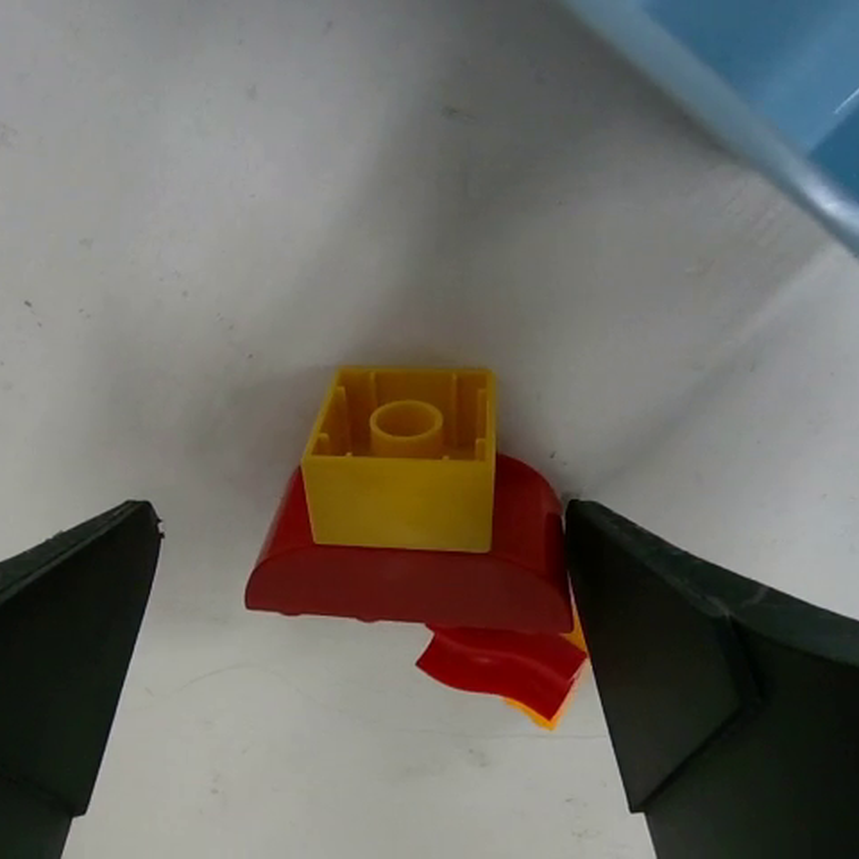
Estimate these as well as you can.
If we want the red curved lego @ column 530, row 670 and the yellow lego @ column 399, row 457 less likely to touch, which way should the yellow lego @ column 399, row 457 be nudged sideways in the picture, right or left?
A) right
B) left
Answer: B) left
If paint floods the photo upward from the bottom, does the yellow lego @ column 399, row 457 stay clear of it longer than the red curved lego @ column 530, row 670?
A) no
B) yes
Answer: B) yes
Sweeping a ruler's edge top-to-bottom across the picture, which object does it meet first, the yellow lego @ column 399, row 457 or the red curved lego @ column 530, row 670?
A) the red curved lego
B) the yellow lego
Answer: B) the yellow lego
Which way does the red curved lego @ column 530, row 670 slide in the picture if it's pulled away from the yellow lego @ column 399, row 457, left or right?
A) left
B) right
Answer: B) right
